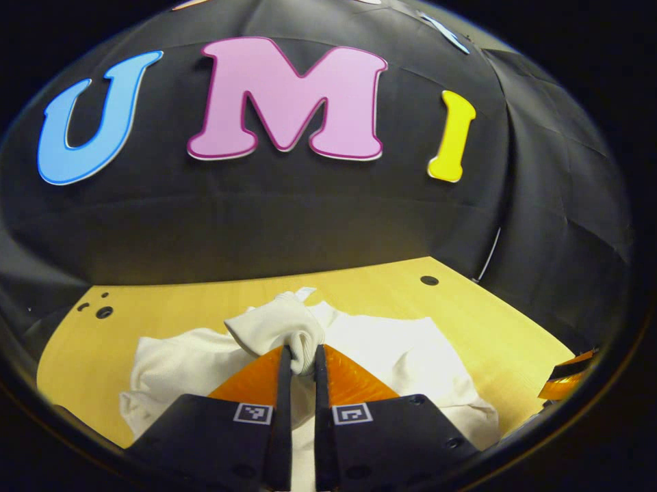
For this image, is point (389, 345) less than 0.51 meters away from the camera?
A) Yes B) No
A
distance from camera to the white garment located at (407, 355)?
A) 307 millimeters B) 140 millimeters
A
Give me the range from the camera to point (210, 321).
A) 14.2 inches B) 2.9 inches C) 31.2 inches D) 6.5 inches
A
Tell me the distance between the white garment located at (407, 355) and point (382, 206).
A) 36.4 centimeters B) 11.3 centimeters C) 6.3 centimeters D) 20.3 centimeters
A
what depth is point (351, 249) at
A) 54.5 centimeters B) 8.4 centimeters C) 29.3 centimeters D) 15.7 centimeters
A
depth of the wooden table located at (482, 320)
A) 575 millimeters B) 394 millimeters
B
